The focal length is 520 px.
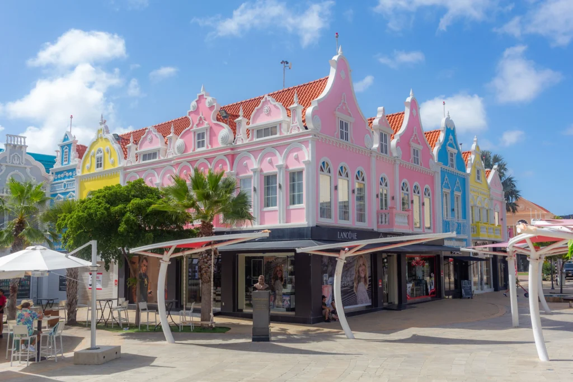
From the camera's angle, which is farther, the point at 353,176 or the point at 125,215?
the point at 353,176

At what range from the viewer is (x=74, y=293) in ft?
65.0

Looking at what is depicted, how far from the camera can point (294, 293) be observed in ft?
66.2

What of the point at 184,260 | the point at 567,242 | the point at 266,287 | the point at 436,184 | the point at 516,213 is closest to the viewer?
the point at 567,242

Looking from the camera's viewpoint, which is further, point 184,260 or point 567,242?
point 184,260

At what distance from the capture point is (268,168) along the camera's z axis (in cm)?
2106

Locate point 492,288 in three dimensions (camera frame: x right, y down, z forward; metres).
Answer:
(14.39, 6.79, 36.25)

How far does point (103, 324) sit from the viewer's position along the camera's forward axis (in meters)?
19.7

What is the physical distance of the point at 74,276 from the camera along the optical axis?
20.3m

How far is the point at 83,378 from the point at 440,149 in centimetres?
2503

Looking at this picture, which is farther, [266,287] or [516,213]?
[516,213]

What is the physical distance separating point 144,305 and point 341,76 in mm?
12224

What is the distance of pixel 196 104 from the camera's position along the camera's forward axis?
24.1 m

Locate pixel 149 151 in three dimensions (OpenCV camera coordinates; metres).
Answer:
(-6.87, -1.97, 26.09)

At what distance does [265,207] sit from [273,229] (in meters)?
1.16

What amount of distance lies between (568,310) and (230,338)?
16191 millimetres

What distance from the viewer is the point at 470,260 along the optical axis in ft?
98.5

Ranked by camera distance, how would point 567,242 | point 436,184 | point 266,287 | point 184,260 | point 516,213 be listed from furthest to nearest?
point 516,213, point 436,184, point 184,260, point 266,287, point 567,242

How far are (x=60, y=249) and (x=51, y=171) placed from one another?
5121mm

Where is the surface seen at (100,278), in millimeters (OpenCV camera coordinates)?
(-10112, 4775, 28234)

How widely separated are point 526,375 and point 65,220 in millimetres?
14924

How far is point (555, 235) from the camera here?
8.69 m

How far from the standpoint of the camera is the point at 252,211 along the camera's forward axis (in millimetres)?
21141
